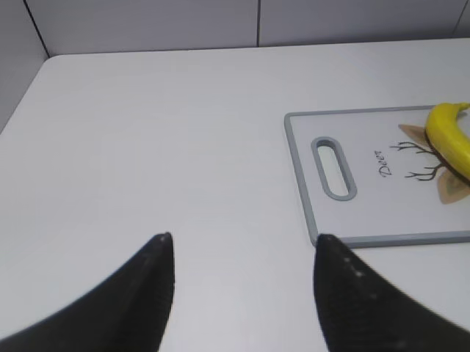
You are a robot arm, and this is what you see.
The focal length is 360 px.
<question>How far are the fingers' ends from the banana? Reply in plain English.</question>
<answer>About 16.7 inches from the banana.</answer>
